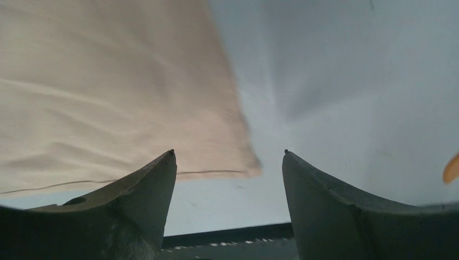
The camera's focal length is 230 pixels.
Which way is the cloth @ (118, 89) from the fingertips, left or right, and how far, in metres? Count right as positive.
-0.074
How far does the TCP still need to travel forward to reach the level of the cloth @ (118, 89), in metres?
0.039
